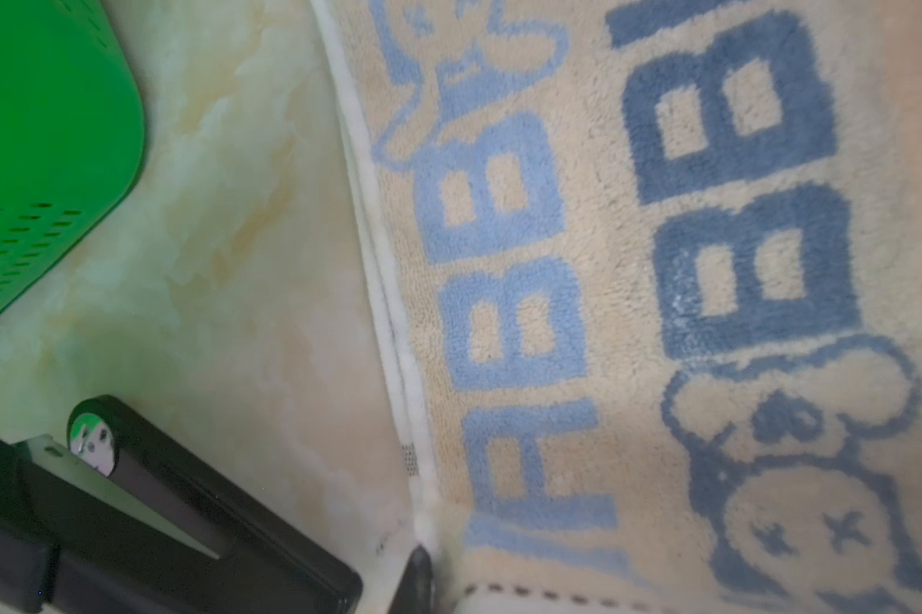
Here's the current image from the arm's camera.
How far does the hand have to reach forward to get level with the cloth at column 688, row 204?
A) 1.7 inches
B) 3.2 inches
A
How far does the hand have to reach forward to get level with the green basket at column 21, row 112?
A) 2.9 inches
B) 5.9 inches
A
Q: in the gripper's frame, how should the end effector translate to align with the cloth at column 688, row 204?
A) left by 2.5 inches, up by 2.9 inches
B) right by 2.5 inches, down by 2.9 inches
C) right by 2.5 inches, up by 2.9 inches
D) left by 2.5 inches, down by 2.9 inches
C
Does the hand have to go higher or lower in its camera image to point at the green basket at column 21, row 112?
A) down
B) up
B
gripper to the green basket at column 21, row 112: go left or go right?
A) right
B) left
B
